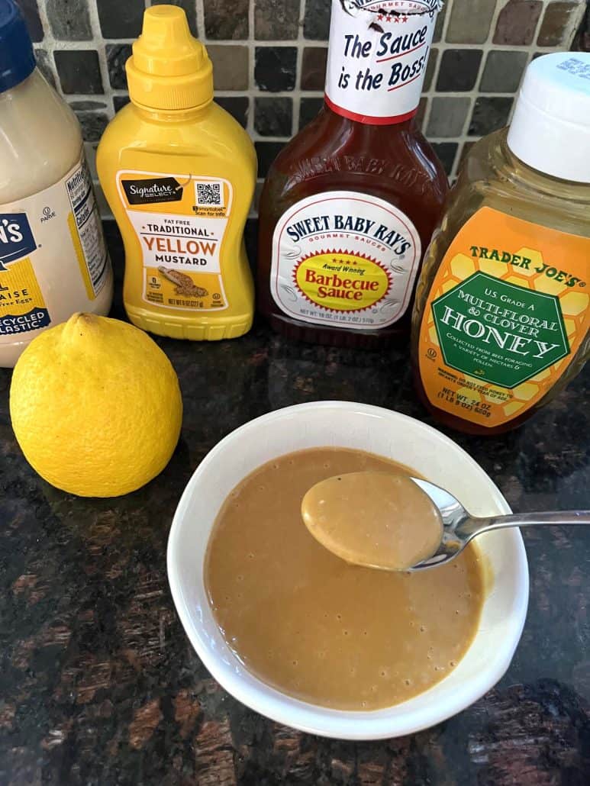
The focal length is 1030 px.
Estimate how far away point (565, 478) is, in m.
0.492
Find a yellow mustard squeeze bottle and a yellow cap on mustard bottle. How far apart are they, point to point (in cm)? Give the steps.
Yellow mustard squeeze bottle: at (179, 189), depth ~ 47.6 cm
Yellow cap on mustard bottle: at (169, 63), depth ~ 43.3 cm
Difference across the image ~ 4.4 cm
Depth difference = 47.6 - 43.3 = 4.3 cm
Straight-line distance = sqrt(difference across the image**2 + depth difference**2) = sqrt(4.4**2 + 4.3**2) = 6.2 cm
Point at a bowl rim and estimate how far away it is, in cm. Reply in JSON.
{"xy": [296, 706], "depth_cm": 37.7}
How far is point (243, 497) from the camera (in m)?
0.448
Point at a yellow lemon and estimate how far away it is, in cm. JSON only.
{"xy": [95, 407], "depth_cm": 42.4}
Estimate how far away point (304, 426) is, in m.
0.458
